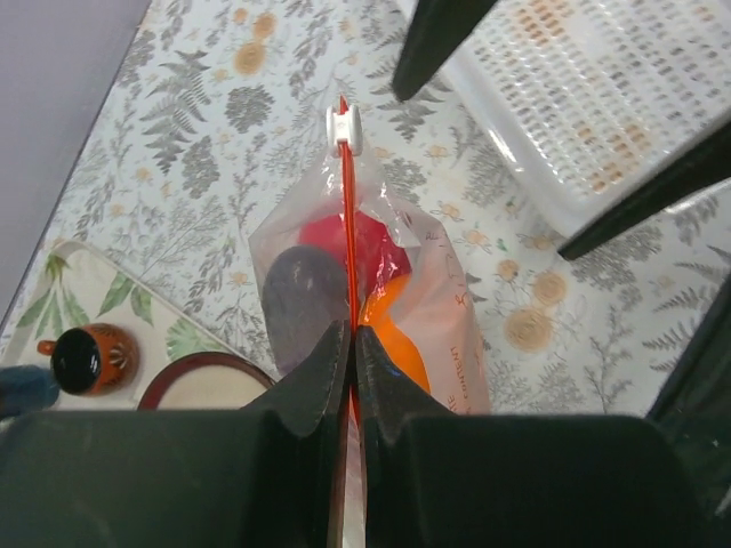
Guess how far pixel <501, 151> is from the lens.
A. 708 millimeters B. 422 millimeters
B. 422 millimeters
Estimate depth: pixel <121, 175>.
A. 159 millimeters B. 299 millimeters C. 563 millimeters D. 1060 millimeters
C. 563 millimeters
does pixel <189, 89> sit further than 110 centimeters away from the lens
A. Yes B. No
B. No
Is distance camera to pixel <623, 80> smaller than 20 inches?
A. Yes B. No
A. Yes
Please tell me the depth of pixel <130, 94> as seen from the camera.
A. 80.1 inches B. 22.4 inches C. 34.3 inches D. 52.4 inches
B. 22.4 inches
